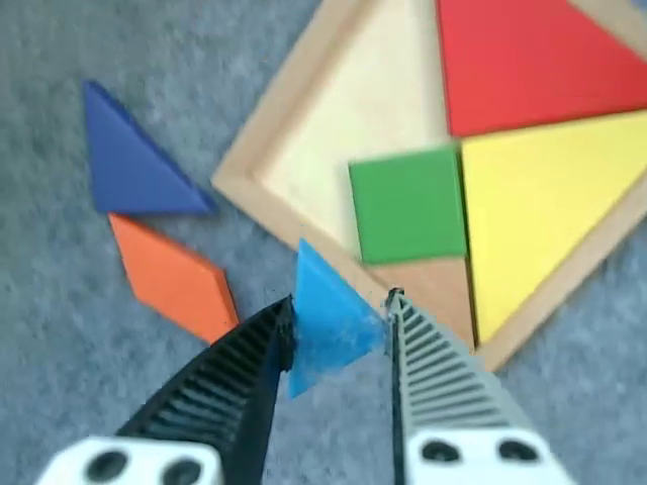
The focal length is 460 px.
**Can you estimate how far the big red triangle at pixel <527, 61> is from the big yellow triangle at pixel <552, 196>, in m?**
0.042 m

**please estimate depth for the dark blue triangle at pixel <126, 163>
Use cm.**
17.0 cm

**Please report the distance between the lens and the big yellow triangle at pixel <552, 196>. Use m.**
0.145 m

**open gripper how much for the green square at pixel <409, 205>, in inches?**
1.4 in

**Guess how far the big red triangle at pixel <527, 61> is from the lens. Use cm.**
14.0 cm

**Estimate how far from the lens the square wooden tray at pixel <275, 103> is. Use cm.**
15.6 cm

